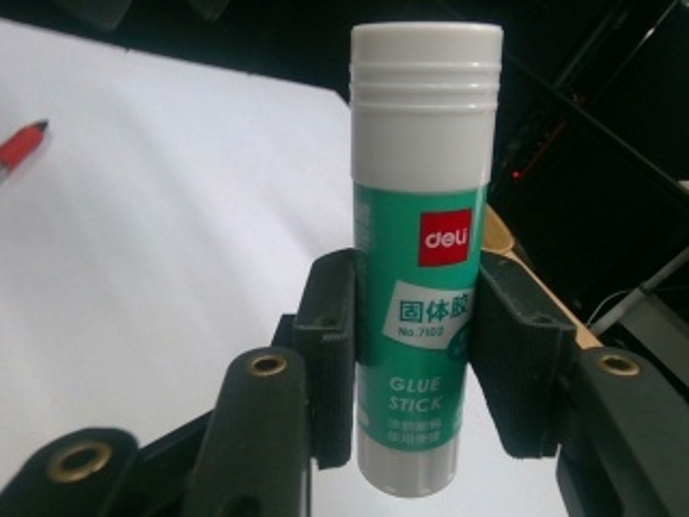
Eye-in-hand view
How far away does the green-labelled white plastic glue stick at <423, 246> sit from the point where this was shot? I'd say 3.2 inches.
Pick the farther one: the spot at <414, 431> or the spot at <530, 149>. The spot at <530, 149>, I'd say.
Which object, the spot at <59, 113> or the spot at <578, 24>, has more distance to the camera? The spot at <578, 24>.
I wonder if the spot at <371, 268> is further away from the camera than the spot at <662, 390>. Yes
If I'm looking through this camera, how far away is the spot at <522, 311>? That's 2.9 inches.
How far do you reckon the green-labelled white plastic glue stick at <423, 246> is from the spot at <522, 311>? Close to 0.8 inches.
